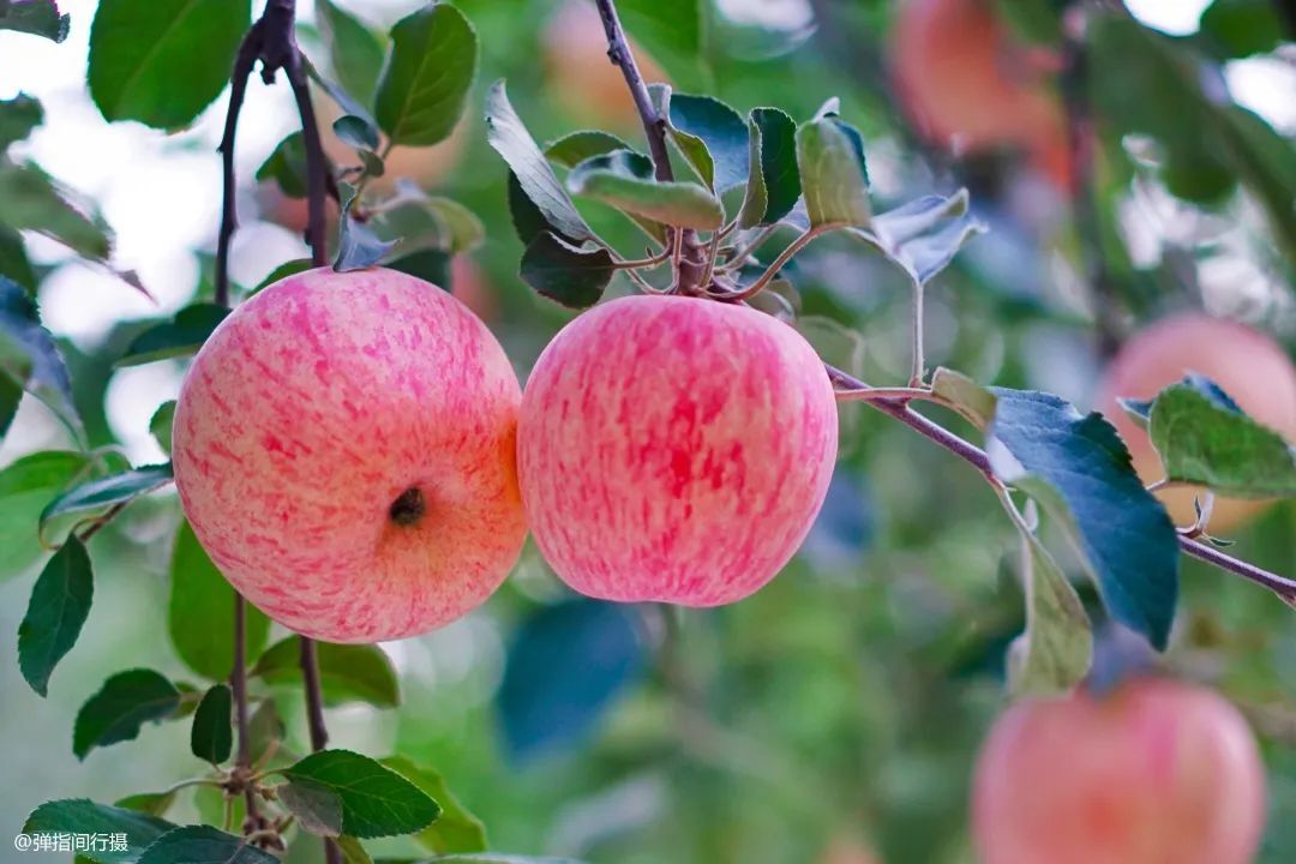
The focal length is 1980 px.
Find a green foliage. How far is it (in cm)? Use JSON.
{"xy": [54, 613], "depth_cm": 48.2}
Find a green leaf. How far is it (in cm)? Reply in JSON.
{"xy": [1092, 503], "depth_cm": 42.4}
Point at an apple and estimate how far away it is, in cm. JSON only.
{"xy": [354, 455], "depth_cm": 44.6}
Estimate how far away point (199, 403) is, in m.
0.451
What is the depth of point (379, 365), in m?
0.450
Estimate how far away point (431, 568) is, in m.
0.470
